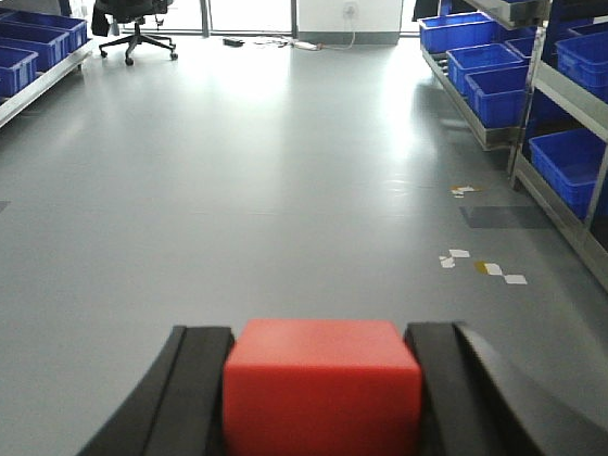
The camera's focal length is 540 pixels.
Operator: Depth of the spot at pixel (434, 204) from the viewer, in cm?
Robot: 221.7 cm
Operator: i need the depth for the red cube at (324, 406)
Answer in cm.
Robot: 9.0 cm
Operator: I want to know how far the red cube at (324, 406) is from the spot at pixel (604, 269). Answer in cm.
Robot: 179.0 cm
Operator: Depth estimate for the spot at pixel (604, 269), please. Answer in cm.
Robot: 163.0 cm
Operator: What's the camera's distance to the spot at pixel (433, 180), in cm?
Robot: 240.7 cm
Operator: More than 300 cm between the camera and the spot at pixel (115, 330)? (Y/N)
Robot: N
